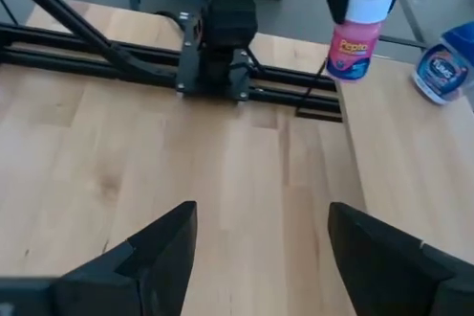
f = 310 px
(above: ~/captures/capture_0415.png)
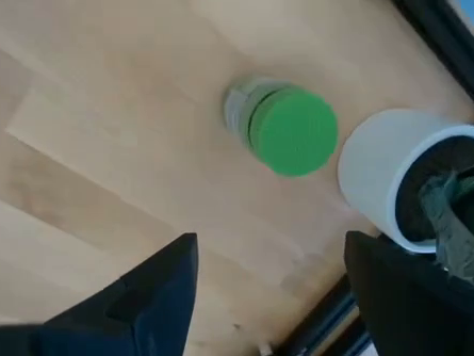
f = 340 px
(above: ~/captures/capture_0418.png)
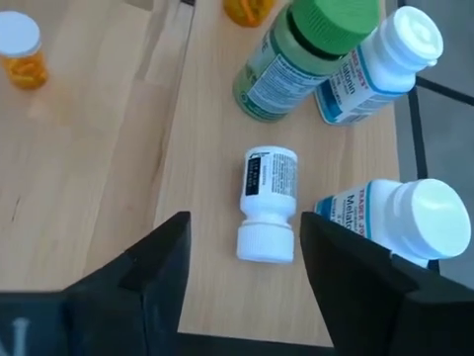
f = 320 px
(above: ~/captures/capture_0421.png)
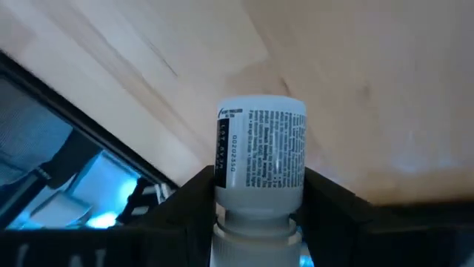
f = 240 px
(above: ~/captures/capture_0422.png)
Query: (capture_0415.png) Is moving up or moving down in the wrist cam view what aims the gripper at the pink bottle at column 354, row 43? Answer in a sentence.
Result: The gripper should go up.
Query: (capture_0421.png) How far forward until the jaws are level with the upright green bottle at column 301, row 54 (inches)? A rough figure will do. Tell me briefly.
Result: Estimated 4 in.
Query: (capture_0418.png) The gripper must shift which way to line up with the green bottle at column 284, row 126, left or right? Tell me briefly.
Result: Right, judging by the image.
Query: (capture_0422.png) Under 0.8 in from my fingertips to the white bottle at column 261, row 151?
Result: No
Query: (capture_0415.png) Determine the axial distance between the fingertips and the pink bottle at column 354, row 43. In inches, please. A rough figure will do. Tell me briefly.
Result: The pink bottle at column 354, row 43: 7 in.
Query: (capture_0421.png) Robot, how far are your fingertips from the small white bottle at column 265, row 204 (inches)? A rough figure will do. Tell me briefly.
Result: approx 3 in
